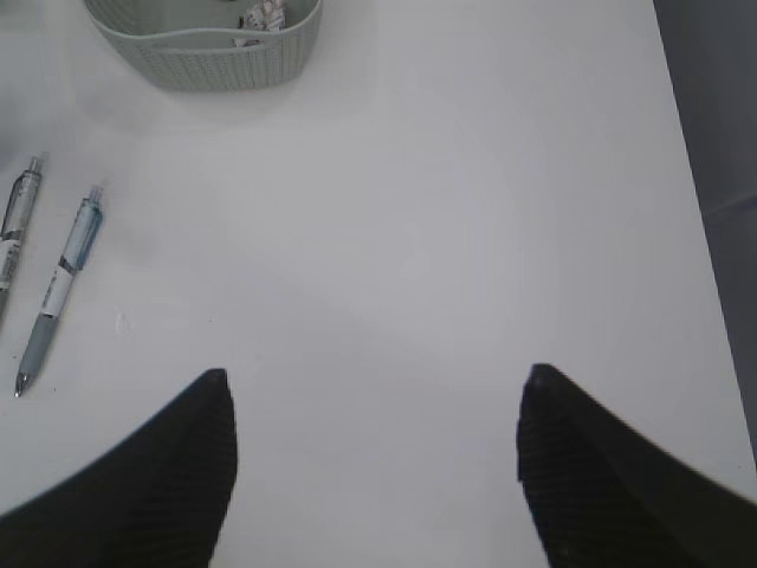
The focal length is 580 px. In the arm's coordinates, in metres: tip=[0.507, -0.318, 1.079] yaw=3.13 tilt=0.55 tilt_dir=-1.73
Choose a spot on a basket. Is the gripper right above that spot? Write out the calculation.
Basket: at (202, 53)
Spot straight below the gripper: (329, 344)
Offset right in the image ≈ -0.083 m
Offset up in the image ≈ 0.186 m
Image right, in the arm's axes = (cos(yaw), sin(yaw)) = (cos(3.13), sin(3.13)) = (-1.000, 0.012)
Image up, in the arm's axes = (-sin(yaw), cos(yaw)) = (-0.012, -1.000)
Move = offset right × image right + offset up × image up = -0.083 × (-1.000, 0.012) + 0.186 × (-0.012, -1.000) = (0.081, -0.187) m
Goal = tip + move = (0.507, -0.318) + (0.081, -0.187) = (0.588, -0.505) m
Distance to move = √(0.081² + (-0.187)²) = 0.204 m
Lined up (within 0.02 m)? 0.204 ≥ 0.02, so no
